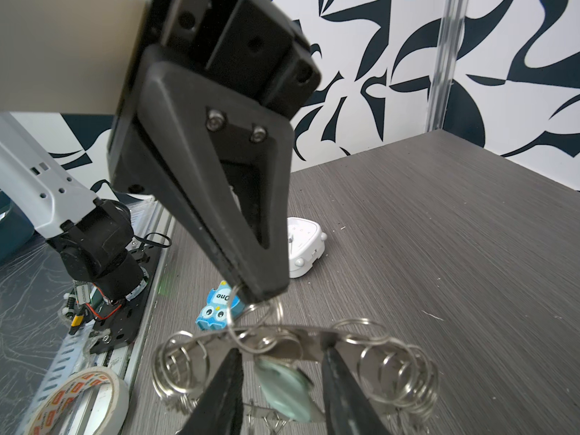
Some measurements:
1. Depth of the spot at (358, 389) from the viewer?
approx. 69 millimetres
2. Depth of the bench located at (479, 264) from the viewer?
approx. 338 millimetres
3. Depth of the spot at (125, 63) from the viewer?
approx. 97 millimetres
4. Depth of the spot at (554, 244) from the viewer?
approx. 342 millimetres
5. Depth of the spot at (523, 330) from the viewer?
approx. 268 millimetres
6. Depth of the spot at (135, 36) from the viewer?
approx. 92 millimetres
